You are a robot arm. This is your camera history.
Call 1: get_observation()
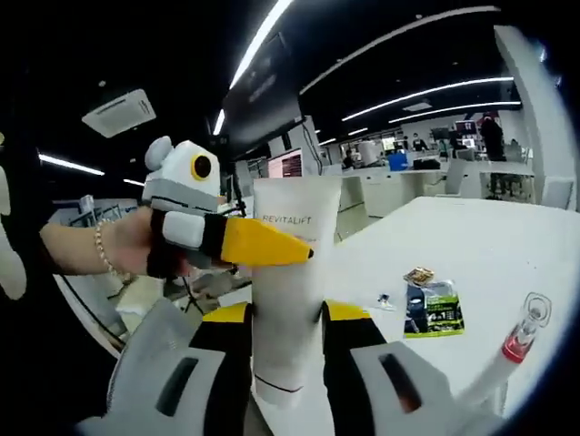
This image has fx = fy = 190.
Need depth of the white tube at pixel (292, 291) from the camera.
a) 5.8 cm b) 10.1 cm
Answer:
b
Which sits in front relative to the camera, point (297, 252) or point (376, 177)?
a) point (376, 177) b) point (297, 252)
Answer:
b
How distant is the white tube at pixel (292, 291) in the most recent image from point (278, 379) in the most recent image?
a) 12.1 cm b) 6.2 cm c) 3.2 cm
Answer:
b
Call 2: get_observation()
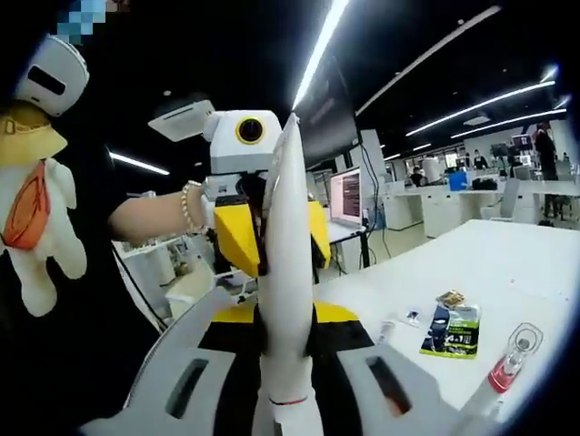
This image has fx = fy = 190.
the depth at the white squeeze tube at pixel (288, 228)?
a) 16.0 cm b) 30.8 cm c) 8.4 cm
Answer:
c
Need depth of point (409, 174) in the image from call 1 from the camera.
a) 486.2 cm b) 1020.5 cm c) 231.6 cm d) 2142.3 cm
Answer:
c
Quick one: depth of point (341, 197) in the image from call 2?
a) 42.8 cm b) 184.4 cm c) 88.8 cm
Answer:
c
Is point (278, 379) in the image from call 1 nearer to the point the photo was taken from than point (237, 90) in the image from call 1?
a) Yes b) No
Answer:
a
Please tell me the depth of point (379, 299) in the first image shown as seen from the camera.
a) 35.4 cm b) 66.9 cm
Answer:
a
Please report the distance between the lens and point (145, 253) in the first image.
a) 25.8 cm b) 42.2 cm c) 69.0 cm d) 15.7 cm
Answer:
d
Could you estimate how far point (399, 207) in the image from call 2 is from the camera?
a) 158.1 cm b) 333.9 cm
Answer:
b
